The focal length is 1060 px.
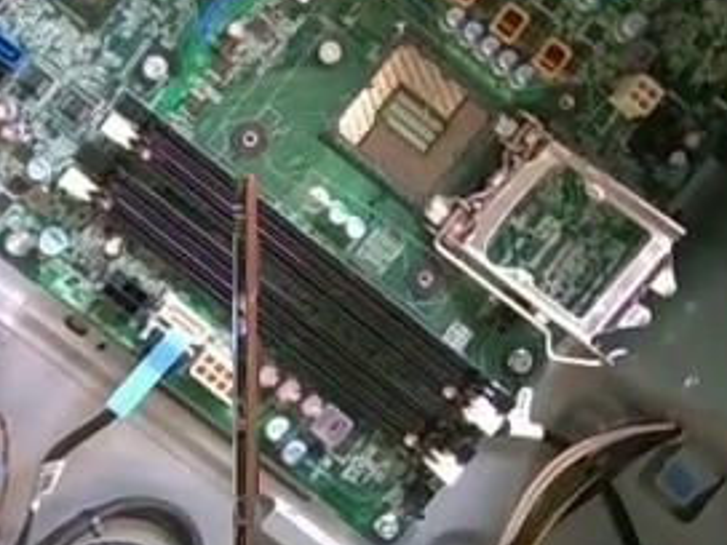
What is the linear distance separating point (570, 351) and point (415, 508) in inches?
2.97

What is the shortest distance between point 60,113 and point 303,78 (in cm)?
8.1

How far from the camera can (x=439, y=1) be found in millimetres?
356

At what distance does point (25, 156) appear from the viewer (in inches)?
13.07

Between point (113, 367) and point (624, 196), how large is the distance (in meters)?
0.176

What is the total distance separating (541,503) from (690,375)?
3.57 inches

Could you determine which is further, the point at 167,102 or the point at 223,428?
the point at 223,428

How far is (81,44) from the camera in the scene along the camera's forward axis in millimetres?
333

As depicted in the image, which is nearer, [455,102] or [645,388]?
[645,388]

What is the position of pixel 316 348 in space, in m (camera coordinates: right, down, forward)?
(-0.016, 0.025, 0.353)

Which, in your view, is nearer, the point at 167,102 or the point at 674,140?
the point at 167,102

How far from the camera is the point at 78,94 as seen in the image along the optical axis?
33.4 cm

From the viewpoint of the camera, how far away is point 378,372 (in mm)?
359

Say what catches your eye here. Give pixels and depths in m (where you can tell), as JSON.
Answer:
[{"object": "CPU socket", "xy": [415, 110], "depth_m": 0.357}, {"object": "ram", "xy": [247, 394]}]

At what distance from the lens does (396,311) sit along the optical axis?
1.176ft

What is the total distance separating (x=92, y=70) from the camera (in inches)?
13.17

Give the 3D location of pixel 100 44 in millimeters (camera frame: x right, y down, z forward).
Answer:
(-85, -74, 334)

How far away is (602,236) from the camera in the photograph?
375 mm
